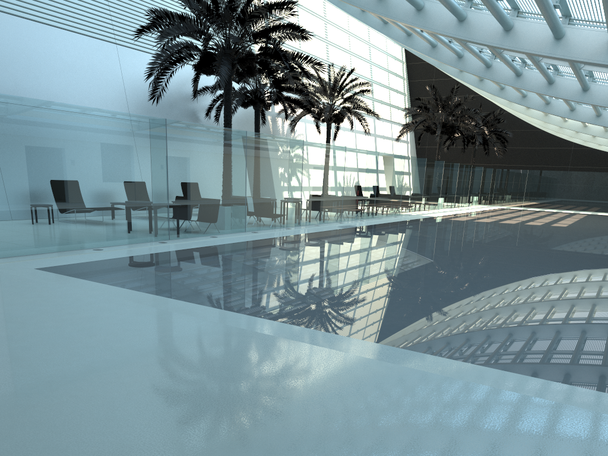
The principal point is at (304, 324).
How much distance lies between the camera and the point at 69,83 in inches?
647

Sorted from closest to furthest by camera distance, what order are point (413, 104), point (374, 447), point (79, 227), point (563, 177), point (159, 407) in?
point (374, 447)
point (159, 407)
point (79, 227)
point (563, 177)
point (413, 104)

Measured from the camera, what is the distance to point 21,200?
896 centimetres

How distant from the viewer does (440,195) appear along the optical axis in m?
28.2

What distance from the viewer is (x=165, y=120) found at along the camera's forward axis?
37.1 ft

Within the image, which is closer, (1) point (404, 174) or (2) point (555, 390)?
(2) point (555, 390)

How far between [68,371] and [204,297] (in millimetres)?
2971

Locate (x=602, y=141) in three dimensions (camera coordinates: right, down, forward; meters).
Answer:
(17.20, -10.55, 29.78)

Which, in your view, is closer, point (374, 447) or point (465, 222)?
point (374, 447)

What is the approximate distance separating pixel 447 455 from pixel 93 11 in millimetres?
19656

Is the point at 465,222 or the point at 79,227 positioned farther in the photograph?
the point at 465,222

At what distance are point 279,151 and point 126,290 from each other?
30.5 ft

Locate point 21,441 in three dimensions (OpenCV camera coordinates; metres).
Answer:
(-1.67, 0.69, 3.06)

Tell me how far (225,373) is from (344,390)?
0.99m

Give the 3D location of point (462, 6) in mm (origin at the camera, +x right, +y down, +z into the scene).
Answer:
(3332, -6697, 10899)

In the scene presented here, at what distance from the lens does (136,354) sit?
4568 mm

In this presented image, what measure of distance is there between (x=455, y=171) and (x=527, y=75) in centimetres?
1454

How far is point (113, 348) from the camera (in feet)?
15.4

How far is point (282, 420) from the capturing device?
3465 millimetres

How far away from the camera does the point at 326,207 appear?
17.9 m

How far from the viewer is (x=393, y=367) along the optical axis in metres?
4.54

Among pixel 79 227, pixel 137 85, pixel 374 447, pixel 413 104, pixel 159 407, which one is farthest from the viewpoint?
pixel 413 104

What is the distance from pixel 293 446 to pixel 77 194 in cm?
855
